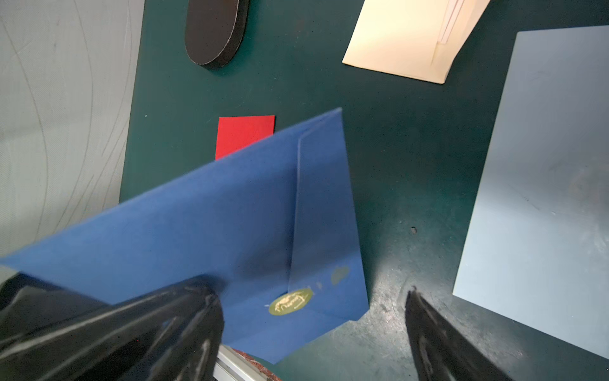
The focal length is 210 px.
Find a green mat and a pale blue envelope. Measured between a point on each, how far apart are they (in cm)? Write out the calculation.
Green mat: pixel (412, 148), depth ≈ 20.7 cm
Pale blue envelope: pixel (543, 181), depth ≈ 16.6 cm
Difference across the image ≈ 8.9 cm
Depth difference = 20.7 - 16.6 = 4.1 cm
Straight-line distance = √(difference across the image² + depth difference²) = √(8.9² + 4.1²) = 9.8 cm
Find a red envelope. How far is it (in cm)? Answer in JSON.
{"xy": [245, 135], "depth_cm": 29.0}
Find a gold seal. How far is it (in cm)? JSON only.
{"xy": [290, 304], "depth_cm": 13.8}
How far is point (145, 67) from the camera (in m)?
0.40
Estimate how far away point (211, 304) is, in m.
0.09
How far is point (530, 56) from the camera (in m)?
0.17
